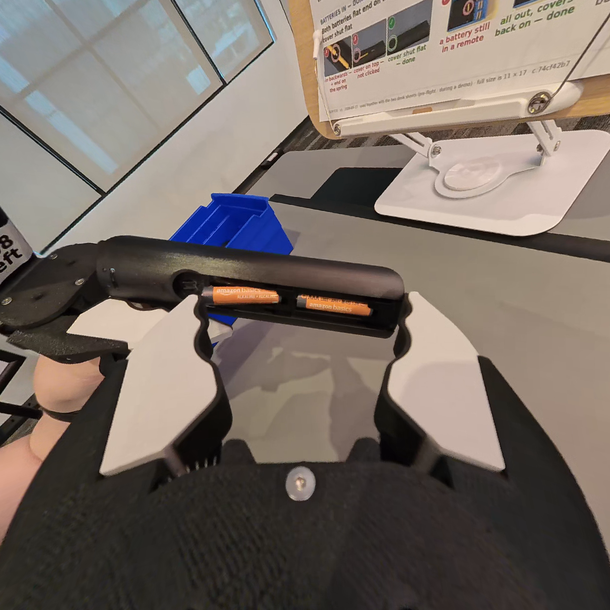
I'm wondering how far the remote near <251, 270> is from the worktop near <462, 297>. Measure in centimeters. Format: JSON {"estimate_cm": 23.2}
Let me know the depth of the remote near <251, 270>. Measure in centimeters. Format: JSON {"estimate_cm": 14.0}
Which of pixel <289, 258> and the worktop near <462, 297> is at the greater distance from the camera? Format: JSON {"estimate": "worktop near <462, 297>"}
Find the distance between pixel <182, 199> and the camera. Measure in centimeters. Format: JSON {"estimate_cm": 255.3}
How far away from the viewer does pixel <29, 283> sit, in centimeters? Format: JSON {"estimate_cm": 16.8}
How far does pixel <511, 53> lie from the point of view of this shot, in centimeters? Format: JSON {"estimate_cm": 17.6}
